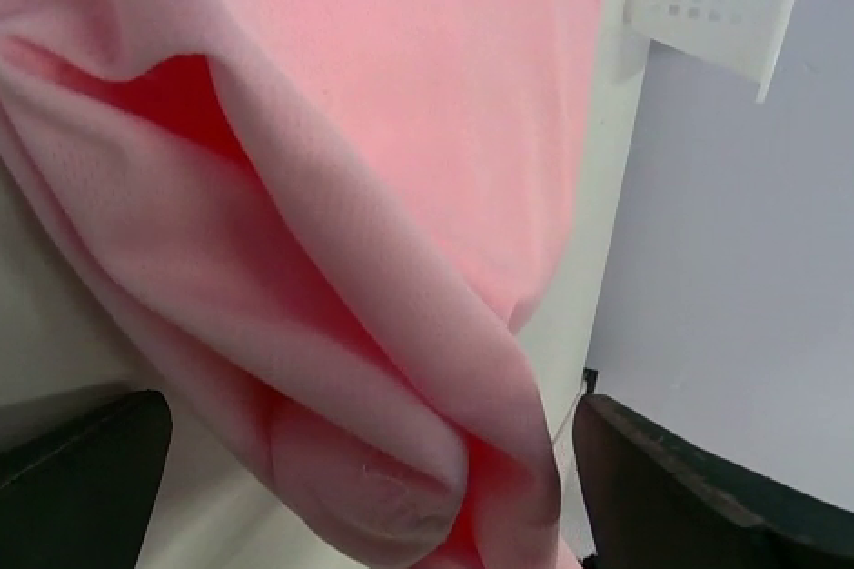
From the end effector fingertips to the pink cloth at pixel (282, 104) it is 7.5 centimeters.
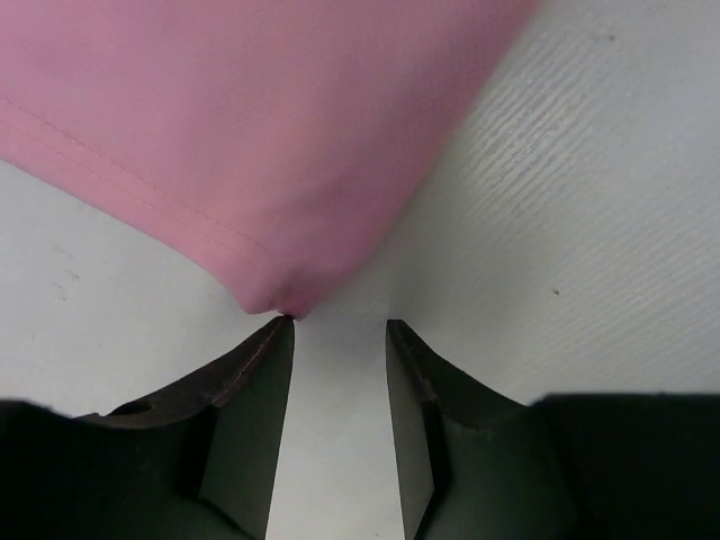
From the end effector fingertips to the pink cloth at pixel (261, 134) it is 6.6 centimeters.
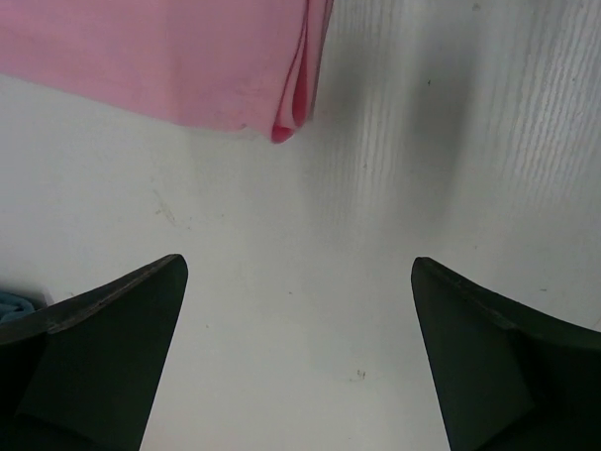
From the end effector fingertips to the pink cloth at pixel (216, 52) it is 12.5 centimeters.
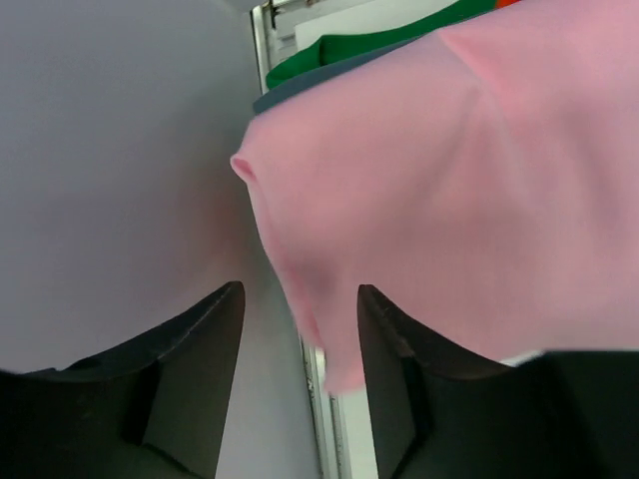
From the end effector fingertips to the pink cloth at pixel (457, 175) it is 8.9 centimeters.
